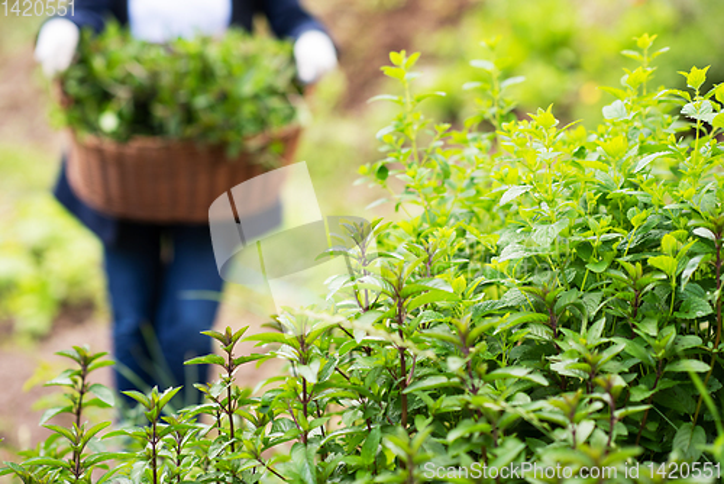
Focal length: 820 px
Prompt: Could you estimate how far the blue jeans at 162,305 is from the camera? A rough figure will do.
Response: I'd estimate 179 cm.

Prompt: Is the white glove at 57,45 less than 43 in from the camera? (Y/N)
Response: N

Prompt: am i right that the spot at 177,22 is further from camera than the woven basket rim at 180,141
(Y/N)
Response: Y

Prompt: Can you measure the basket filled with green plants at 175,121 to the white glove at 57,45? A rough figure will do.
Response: I'd say 26 cm.

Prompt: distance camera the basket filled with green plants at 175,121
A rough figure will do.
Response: It's about 147 cm away.

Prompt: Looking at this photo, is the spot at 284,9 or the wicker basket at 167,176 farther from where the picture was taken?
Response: I'd go with the spot at 284,9.

